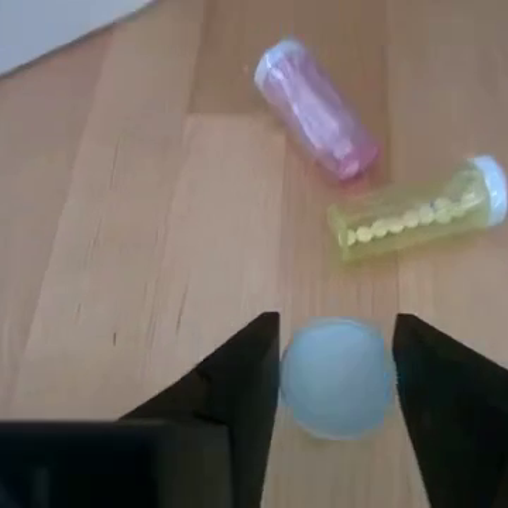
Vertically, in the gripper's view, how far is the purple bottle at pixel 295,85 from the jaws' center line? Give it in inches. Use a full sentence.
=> Looking through the wrist camera, the vertical separation between the gripper's forward line and the purple bottle at pixel 295,85 is 2.3 in up.
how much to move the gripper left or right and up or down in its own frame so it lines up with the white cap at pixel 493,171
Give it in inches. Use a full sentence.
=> Aligning the claw with the white cap at pixel 493,171 in the gripper's own frame takes 2.4 in right and 1.1 in up.
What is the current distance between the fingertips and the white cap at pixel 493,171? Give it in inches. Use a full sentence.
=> The white cap at pixel 493,171 is located 3.8 in from the end effector's fingertips.
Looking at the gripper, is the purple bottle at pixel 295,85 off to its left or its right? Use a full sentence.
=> To center on the purple bottle at pixel 295,85, the arm must translate left.
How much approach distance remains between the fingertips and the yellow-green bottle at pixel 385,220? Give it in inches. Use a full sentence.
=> The forward distance from the fingertips along the approach axis to the yellow-green bottle at pixel 385,220 is 2.8 in.
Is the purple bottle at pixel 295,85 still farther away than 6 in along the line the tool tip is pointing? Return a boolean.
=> False
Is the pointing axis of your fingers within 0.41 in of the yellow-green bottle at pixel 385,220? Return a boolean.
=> False
